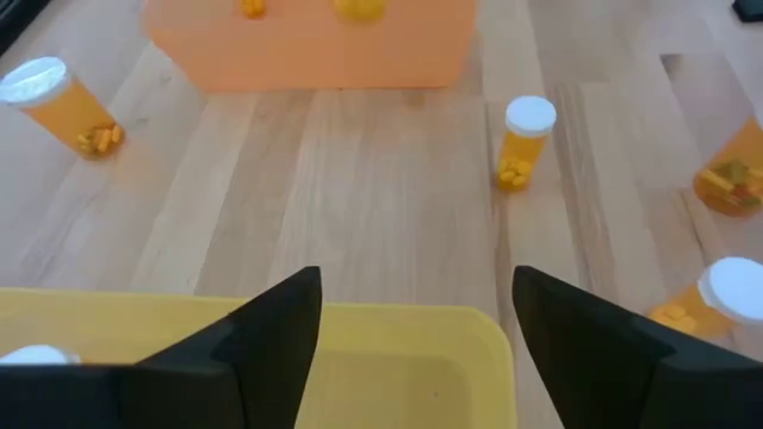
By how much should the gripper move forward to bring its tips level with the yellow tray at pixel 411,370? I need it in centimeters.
About 7.0 cm.

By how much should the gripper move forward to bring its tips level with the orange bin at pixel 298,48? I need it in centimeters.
About 21.6 cm.

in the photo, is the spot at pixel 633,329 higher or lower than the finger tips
In the photo, the spot at pixel 633,329 appears lower than the finger tips.

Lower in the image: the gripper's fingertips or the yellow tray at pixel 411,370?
The yellow tray at pixel 411,370 is lower in the image.

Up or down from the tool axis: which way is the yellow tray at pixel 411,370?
You'd move down.

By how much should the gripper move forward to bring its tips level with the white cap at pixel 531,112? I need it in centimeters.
About 12.1 cm.

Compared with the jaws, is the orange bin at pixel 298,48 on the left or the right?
Pretty sure it's left.

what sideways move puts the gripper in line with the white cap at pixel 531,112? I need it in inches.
Should be 2.7 in to the right.

